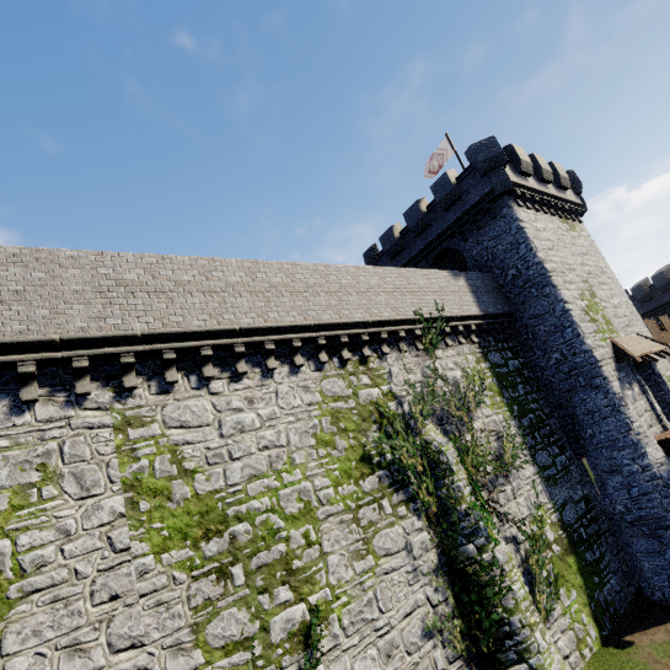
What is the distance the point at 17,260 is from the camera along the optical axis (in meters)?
9.31

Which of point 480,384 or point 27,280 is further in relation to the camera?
point 480,384

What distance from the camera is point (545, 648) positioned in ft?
38.4

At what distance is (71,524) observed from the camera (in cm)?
807

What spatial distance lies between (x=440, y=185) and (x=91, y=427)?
2174cm

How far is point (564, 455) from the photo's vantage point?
1899cm

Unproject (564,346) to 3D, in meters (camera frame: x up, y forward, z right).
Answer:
(-0.56, 19.53, 11.34)

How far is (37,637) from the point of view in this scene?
23.3 feet

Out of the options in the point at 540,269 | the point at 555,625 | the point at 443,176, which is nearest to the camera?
the point at 555,625

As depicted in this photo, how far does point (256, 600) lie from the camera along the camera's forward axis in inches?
364

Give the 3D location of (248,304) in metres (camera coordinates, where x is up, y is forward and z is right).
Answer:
(0.95, 12.34, -2.71)

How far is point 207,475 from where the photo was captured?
991 centimetres

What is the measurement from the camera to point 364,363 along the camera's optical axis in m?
14.6

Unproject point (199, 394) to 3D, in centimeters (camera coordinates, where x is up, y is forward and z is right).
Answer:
(-163, 1074, -372)

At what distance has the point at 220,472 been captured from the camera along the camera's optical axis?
10.1m

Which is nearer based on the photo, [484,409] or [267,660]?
[267,660]

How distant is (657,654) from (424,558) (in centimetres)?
947

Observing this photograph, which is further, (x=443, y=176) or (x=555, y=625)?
(x=443, y=176)

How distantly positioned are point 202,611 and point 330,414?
6.13 m

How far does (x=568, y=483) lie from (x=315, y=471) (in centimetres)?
1344

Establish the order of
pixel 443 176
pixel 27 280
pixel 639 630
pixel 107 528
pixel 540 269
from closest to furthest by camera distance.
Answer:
pixel 107 528
pixel 27 280
pixel 639 630
pixel 540 269
pixel 443 176

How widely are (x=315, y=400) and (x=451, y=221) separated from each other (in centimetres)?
1594

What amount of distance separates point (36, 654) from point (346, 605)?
266 inches
